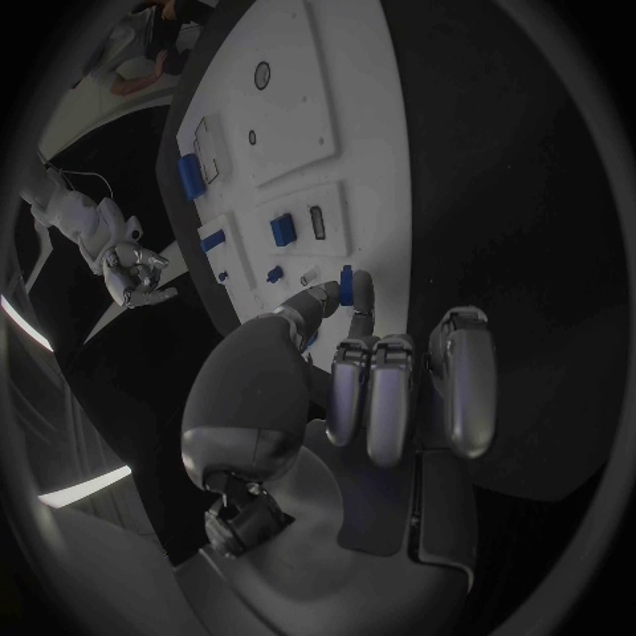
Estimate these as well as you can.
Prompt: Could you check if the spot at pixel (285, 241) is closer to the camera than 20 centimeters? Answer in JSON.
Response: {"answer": true}

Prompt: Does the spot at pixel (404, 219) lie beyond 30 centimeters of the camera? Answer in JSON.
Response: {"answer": false}

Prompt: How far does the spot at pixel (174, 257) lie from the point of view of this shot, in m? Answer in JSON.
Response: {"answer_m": 1.201}

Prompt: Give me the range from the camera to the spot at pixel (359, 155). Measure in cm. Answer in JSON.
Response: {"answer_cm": 10.6}

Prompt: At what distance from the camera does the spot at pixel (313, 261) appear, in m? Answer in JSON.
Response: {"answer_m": 0.185}

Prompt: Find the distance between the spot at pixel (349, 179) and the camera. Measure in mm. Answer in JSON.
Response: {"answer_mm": 120}

